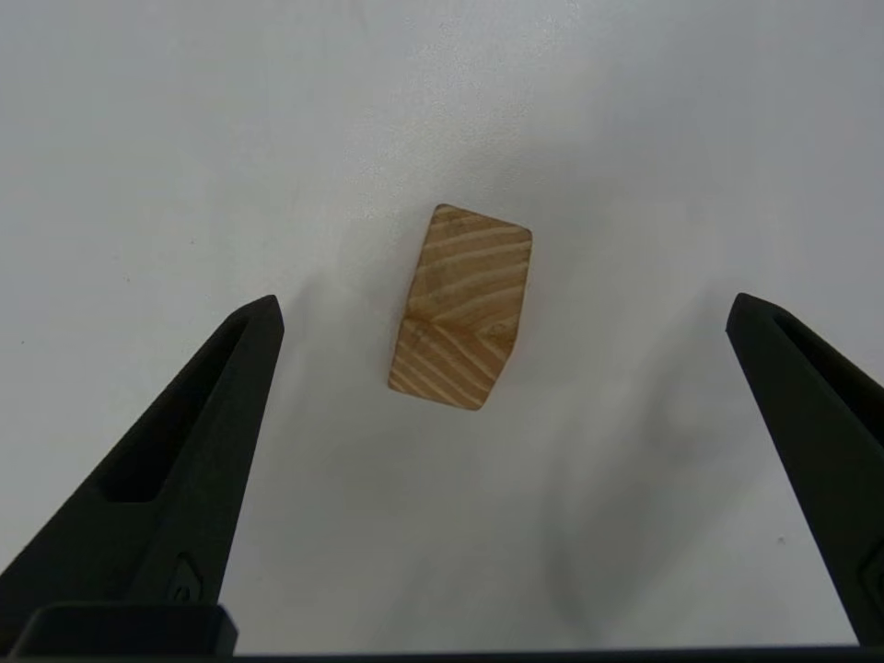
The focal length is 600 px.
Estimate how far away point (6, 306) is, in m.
0.147
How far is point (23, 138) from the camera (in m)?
0.139
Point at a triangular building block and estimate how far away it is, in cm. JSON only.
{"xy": [461, 306], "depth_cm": 12.9}
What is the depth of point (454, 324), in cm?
12.7
